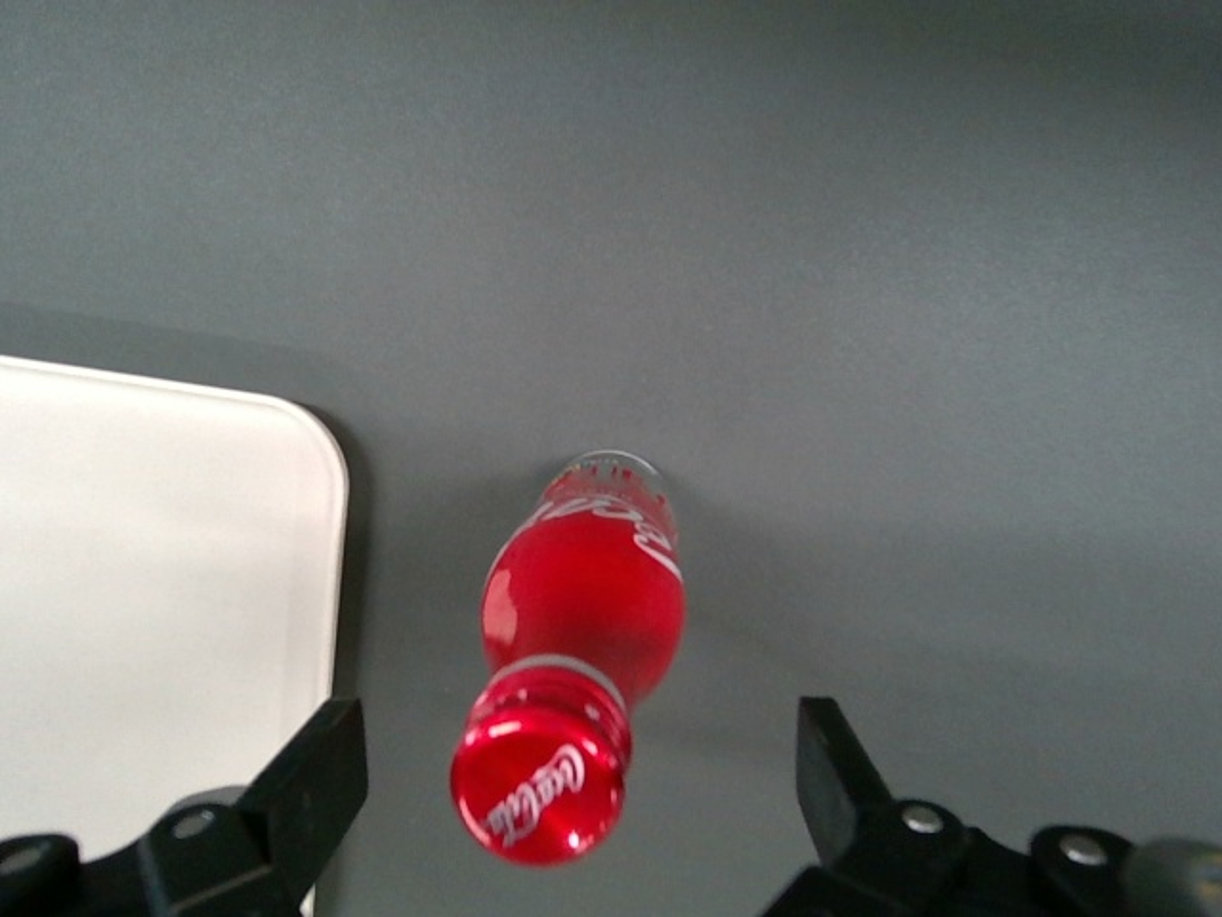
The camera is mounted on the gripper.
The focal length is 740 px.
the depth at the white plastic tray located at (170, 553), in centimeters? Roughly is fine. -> ~30 centimeters.
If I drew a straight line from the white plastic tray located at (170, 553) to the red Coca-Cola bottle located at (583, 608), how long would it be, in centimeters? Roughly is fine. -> ~23 centimeters.
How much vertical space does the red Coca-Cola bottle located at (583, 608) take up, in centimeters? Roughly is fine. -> ~19 centimeters.
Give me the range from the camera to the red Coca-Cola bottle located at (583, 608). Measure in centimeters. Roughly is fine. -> ~16 centimeters.
